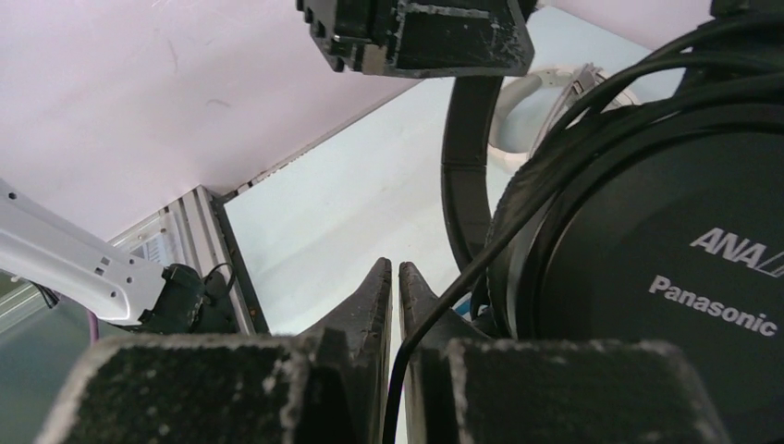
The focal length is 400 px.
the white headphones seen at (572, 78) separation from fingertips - 0.45 m.
